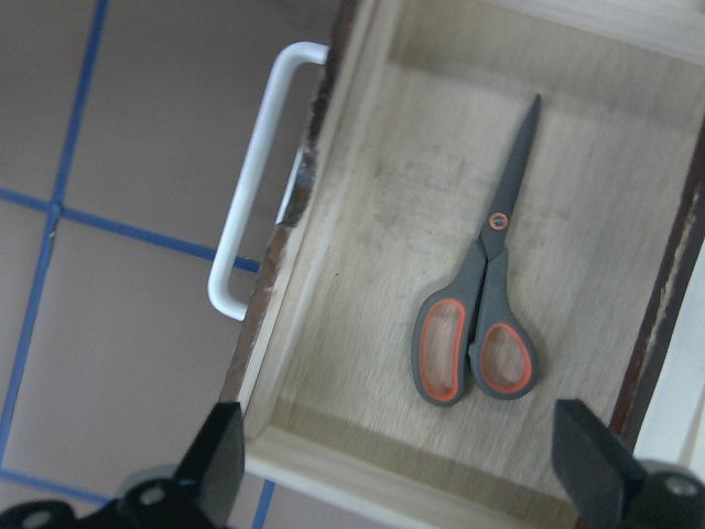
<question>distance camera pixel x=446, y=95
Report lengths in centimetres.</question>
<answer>31 cm</answer>
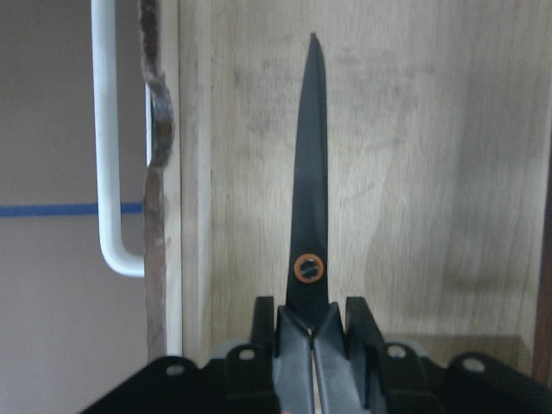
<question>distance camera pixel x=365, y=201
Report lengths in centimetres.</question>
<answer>25 cm</answer>
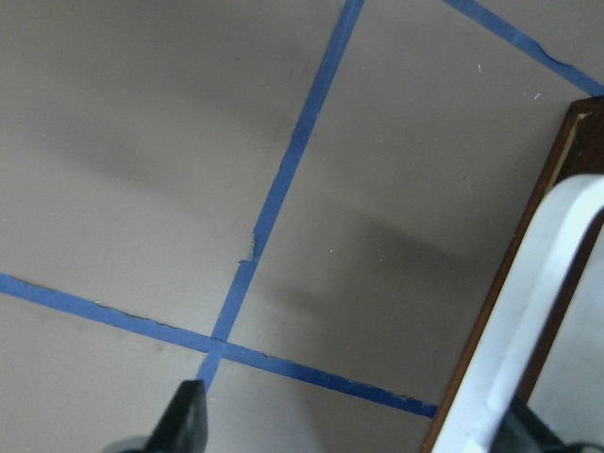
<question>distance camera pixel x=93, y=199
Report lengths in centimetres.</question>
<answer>23 cm</answer>
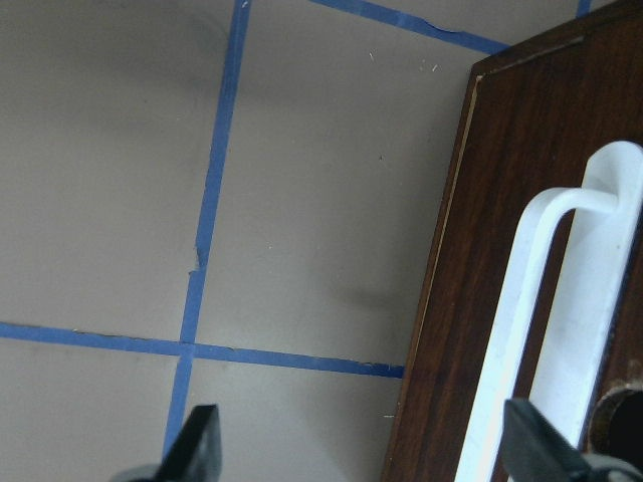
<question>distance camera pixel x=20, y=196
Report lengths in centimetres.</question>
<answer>28 cm</answer>
